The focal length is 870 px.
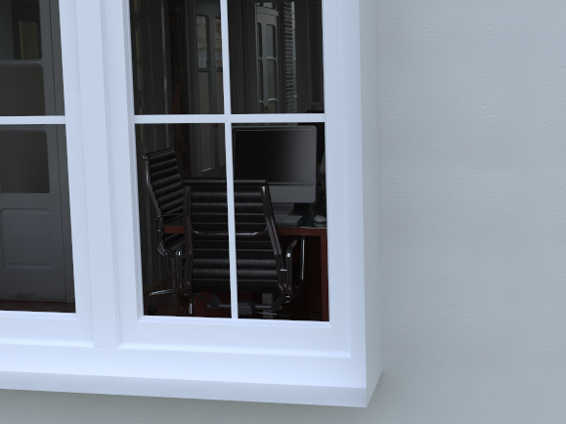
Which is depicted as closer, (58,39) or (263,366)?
(263,366)

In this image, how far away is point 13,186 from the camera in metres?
5.96

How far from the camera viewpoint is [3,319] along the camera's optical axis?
2597 millimetres

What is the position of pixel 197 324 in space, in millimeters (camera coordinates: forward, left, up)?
(2443, 231, -309)

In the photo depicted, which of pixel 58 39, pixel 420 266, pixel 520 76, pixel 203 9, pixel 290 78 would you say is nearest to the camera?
pixel 520 76

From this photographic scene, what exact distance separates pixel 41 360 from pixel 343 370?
0.88 metres

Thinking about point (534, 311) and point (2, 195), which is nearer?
point (534, 311)

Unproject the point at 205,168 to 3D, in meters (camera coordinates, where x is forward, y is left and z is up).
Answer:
(7.35, 0.64, 0.37)

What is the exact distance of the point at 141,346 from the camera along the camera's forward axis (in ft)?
8.17

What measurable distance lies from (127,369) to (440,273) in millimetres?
915

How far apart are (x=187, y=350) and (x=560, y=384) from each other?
102 cm

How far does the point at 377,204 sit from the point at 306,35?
18.9 feet

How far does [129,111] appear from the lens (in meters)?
2.40

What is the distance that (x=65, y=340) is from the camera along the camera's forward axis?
256 cm

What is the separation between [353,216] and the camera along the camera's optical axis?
2.26 m

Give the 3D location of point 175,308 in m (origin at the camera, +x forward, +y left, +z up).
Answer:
(5.73, 0.69, -0.62)

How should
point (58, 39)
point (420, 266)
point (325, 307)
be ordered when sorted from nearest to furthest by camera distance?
point (420, 266)
point (325, 307)
point (58, 39)

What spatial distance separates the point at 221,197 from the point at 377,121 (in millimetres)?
1952

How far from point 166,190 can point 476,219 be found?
3.47 m

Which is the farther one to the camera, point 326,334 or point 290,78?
point 290,78

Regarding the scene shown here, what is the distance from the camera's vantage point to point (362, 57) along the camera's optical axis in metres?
2.08

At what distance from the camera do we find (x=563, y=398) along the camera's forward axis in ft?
7.65

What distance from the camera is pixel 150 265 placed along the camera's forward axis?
6291 mm
